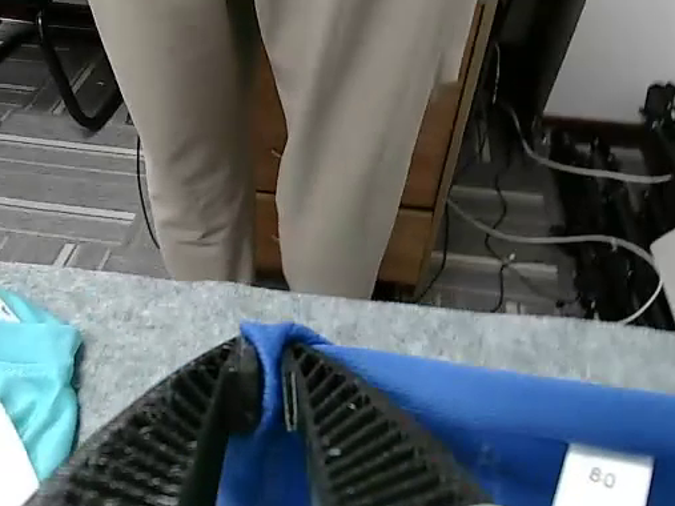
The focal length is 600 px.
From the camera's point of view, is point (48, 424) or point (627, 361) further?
point (627, 361)

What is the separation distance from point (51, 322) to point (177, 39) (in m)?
0.308

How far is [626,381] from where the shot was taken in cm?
26.2

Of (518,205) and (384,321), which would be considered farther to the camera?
(518,205)

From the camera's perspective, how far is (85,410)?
0.244 meters

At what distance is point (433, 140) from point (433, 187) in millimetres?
76

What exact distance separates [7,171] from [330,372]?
4.312ft

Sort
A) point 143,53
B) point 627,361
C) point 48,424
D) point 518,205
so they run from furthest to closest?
point 518,205
point 143,53
point 627,361
point 48,424

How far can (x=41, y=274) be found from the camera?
0.951 ft

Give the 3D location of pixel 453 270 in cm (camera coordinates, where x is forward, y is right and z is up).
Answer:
(108.2, 20.2, -3.1)

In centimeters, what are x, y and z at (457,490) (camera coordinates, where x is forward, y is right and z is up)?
(8.6, 1.7, -3.3)

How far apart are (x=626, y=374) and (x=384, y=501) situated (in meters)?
0.213

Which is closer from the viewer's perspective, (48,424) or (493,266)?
(48,424)

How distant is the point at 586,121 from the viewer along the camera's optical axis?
3.910 feet

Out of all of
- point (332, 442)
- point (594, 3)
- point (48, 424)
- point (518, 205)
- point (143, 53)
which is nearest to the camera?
point (332, 442)

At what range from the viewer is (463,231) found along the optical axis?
1147 millimetres

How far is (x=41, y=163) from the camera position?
123.8cm

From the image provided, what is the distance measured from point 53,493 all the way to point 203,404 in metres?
0.029

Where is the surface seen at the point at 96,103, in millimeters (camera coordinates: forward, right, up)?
(1362, -555, 346)

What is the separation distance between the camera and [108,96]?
1.378 metres

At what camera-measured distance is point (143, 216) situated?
1.138 meters

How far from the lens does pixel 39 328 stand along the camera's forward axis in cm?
25.6

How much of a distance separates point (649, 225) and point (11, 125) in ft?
4.218
